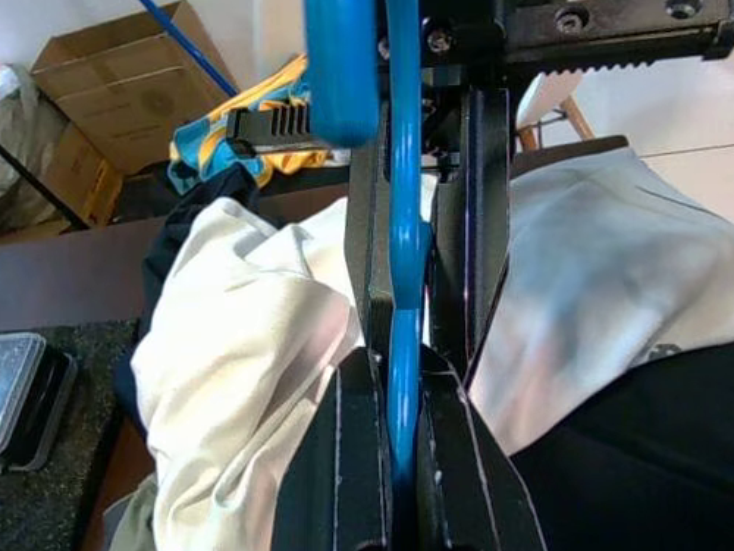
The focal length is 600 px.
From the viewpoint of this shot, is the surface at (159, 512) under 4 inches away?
no
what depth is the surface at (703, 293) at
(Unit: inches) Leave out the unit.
10.4
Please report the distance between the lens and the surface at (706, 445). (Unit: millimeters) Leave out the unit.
230
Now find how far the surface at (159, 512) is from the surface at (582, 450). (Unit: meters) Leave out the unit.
0.161
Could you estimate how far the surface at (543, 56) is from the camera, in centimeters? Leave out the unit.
12.3
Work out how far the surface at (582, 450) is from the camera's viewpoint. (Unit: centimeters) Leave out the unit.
22.7
